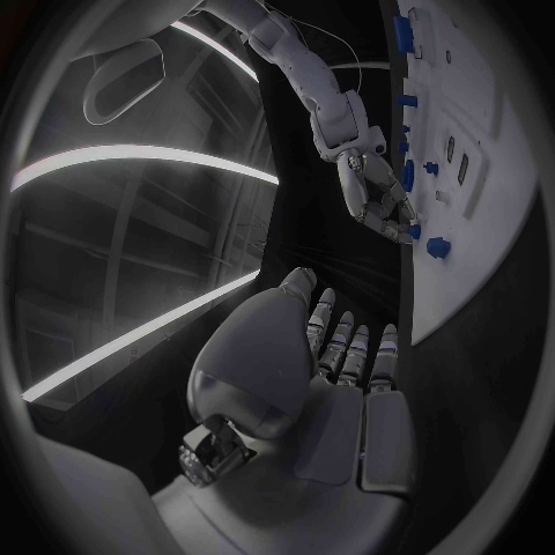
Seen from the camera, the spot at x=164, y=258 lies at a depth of 1.8 m.
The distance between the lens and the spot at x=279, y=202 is 1.5 m.
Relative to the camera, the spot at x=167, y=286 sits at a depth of 1.9 m.
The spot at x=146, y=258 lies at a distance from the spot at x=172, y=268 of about 0.4 m.
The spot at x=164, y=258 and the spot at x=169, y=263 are 0.1 m apart.
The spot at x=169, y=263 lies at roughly 1.8 m from the camera.
